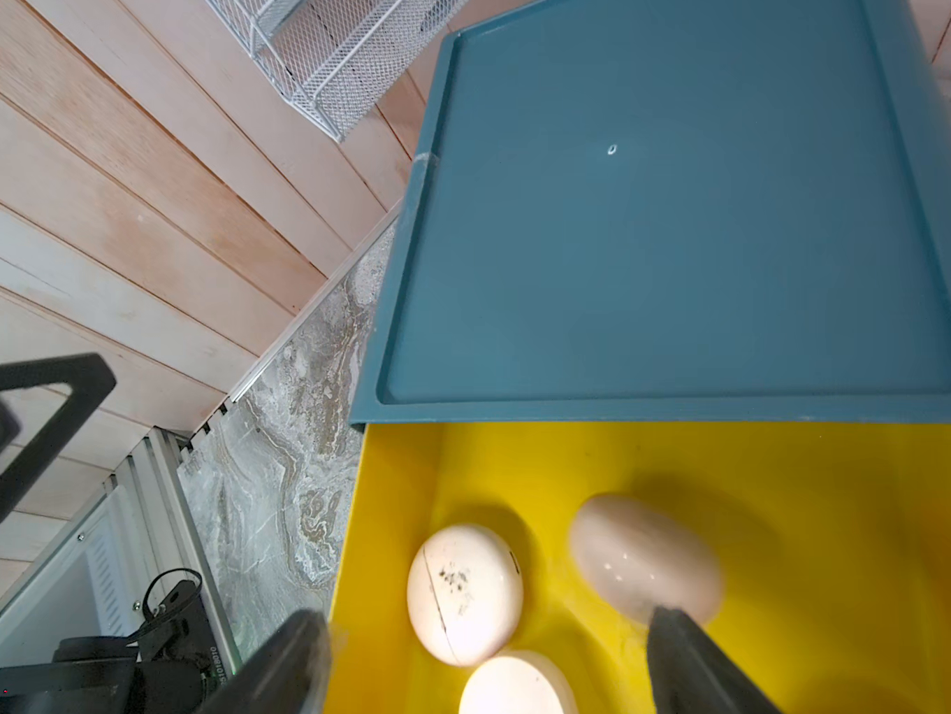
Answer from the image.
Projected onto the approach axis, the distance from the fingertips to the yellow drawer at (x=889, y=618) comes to 0.036m.
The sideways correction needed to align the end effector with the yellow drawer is 0.123m to the right.
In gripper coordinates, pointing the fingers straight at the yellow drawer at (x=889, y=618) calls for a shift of 0.123m to the right and 0.042m down.
